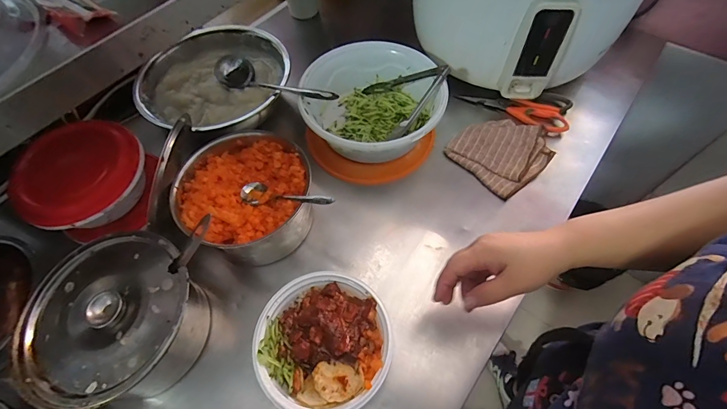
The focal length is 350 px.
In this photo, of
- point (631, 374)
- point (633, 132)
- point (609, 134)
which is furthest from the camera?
point (633, 132)

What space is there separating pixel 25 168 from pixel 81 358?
0.915 ft

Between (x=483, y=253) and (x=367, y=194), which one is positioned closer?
(x=483, y=253)

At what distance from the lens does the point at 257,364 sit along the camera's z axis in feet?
1.374

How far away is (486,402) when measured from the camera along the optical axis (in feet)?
3.729

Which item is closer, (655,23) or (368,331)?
(368,331)

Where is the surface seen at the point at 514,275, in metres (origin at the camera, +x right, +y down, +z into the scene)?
(0.147, 0.069, 0.343)

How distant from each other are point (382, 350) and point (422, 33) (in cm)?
58.8

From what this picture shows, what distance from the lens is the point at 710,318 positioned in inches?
7.71

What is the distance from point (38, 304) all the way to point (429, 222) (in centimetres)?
52.8

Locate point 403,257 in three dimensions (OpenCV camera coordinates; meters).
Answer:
(0.062, 0.081, 0.544)

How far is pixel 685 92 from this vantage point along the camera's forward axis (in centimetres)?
79.4

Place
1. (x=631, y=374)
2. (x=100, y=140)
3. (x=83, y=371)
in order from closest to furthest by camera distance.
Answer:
(x=631, y=374), (x=83, y=371), (x=100, y=140)

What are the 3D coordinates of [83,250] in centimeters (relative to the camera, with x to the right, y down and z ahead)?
(-36.2, 5.9, 45.7)

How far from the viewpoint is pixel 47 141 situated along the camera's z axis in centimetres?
50.0

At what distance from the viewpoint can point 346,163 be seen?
623 mm

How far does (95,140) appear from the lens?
1.667 feet

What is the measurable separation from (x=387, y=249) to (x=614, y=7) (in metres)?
0.491

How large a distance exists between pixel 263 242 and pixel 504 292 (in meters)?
0.305

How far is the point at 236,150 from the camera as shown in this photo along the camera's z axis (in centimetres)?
57.2

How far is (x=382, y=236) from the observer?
56.3 centimetres

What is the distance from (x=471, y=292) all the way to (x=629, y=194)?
3.456 feet

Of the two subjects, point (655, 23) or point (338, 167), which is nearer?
point (338, 167)
